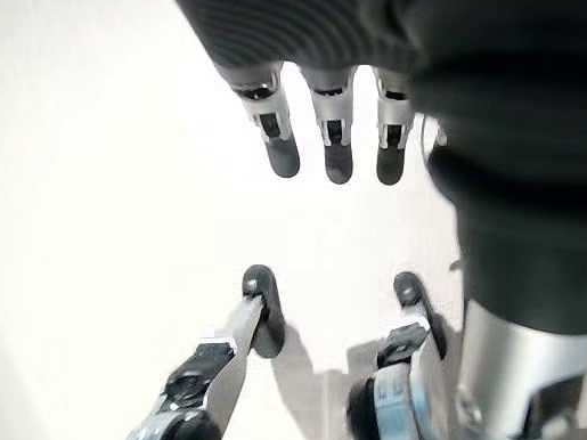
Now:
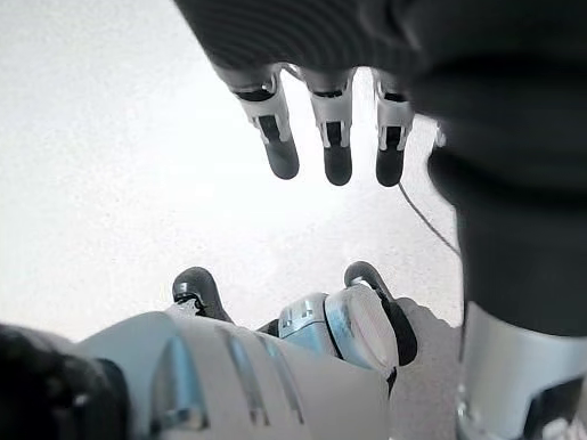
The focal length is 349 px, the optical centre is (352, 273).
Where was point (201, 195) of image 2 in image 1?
[267, 202]
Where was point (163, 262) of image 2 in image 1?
[229, 260]
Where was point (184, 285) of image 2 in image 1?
[253, 282]
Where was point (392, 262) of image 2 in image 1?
[438, 276]
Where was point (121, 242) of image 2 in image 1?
[189, 238]
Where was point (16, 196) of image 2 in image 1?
[85, 186]
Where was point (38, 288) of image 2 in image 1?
[108, 274]
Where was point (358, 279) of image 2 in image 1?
[409, 292]
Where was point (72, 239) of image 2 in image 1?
[142, 232]
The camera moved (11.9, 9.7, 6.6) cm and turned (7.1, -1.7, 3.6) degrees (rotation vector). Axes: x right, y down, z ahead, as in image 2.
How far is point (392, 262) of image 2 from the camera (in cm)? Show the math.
Match in image 1: (438, 276)
Lens distortion: small
Corrected for the turn = (438, 276) rotated by (-7.1, 1.7, -3.6) degrees = (451, 314)
Parallax in x = 451 - 392 = 59 px
Pixels from centre = 451 - 352 = 99 px
Depth = (focal length × move right - pixels from centre × move ahead) / parallax = (349 × 11.9 - 99 × 6.6) / 59 = (4153.1 - 653.4) / 59 = 3499.7 / 59 = 59.3 cm
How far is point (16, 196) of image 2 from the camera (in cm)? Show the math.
Match in image 1: (85, 186)
Lens distortion: too large to triangulate
Estimated depth ≈ 68.8 cm
